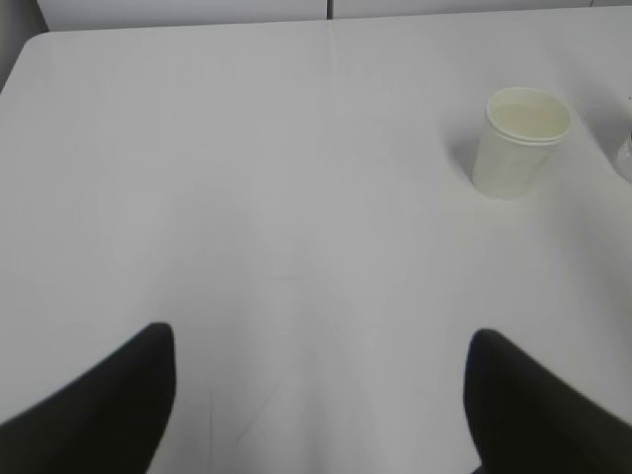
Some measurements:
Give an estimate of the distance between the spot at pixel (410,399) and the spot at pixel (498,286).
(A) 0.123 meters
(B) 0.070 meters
A
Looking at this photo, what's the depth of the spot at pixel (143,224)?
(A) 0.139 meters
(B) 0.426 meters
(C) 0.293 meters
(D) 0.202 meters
B
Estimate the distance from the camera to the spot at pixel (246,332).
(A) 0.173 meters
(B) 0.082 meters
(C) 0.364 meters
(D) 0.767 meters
C
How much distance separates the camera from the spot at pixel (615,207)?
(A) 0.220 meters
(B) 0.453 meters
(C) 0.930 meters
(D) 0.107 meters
B
